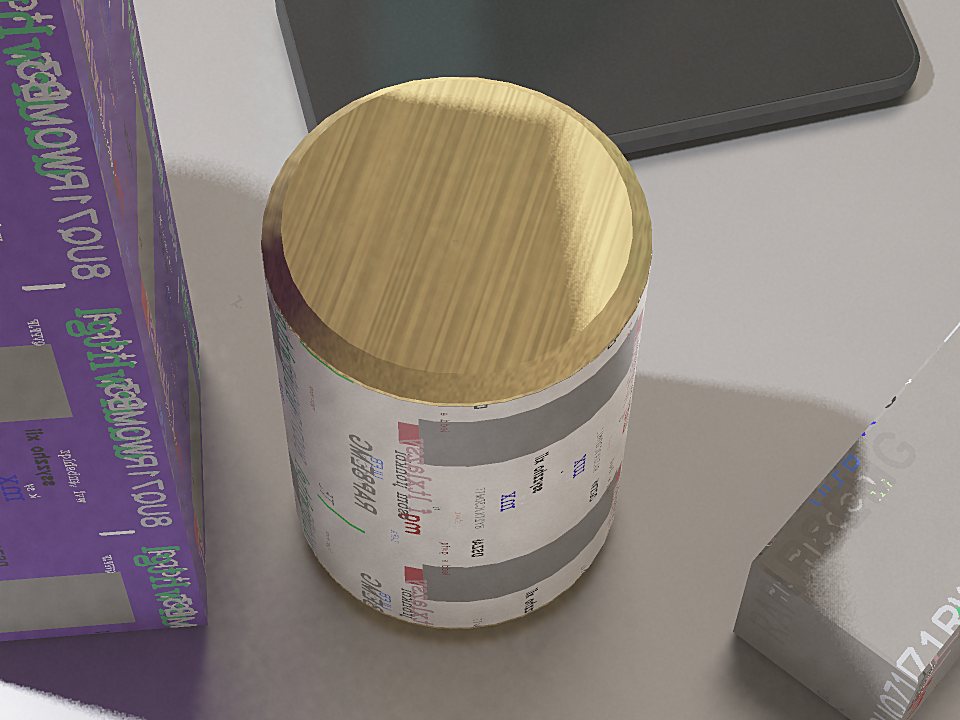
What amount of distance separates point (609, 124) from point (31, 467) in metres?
0.19

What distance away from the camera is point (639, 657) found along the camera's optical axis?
492 millimetres

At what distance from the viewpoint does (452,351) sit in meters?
0.40

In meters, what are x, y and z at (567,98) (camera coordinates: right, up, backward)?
(0.022, 0.066, -0.559)

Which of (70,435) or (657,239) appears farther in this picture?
(657,239)

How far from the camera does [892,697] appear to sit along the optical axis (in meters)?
0.46

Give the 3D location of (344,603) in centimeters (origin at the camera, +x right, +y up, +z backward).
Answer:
(-3.0, -5.4, -49.7)

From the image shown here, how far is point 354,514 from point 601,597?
0.236ft

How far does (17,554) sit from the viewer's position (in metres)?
0.46

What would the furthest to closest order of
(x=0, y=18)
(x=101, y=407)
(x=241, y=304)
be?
(x=241, y=304), (x=101, y=407), (x=0, y=18)

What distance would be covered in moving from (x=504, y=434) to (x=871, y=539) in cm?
9.5

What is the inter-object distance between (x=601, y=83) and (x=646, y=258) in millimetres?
152

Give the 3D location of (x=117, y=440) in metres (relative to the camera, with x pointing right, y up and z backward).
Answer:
(-0.068, -0.015, -0.417)

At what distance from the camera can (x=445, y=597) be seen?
476 millimetres

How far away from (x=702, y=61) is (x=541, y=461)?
0.17 m

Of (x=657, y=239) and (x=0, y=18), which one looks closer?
(x=0, y=18)

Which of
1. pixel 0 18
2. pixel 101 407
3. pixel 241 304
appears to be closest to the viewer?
pixel 0 18

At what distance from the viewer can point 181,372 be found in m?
0.47

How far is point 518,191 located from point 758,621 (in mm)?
119

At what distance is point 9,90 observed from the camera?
32.4 cm

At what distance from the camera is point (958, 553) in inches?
18.24

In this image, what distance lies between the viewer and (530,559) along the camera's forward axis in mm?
467
